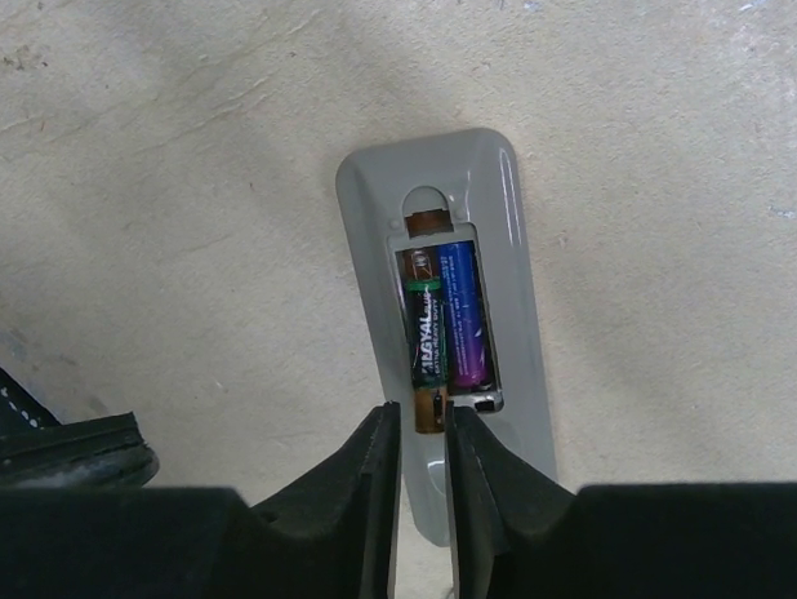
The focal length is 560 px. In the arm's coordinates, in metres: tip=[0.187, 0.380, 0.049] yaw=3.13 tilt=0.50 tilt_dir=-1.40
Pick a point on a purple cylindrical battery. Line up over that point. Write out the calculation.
Purple cylindrical battery: at (455, 253)
Going straight down, the gripper lands at: (428, 381)
Offset right in the image: about 0.008 m
Offset up in the image: about 0.037 m
Image right, in the arm's axes = (cos(yaw), sin(yaw)) = (cos(3.13), sin(3.13)) = (-1.000, 0.012)
Image up, in the arm's axes = (-sin(yaw), cos(yaw)) = (-0.012, -1.000)
Move = offset right * image right + offset up * image up = 0.008 * (-1.000, 0.012) + 0.037 * (-0.012, -1.000) = (-0.008, -0.037) m
New position = tip + move = (0.187, 0.380) + (-0.008, -0.037) = (0.179, 0.343) m
Distance to move = sqrt((-0.008)^2 + (-0.037)^2) = 0.038 m
Lined up before the move (within 0.02 m)? 0.038 >= 0.02, so no
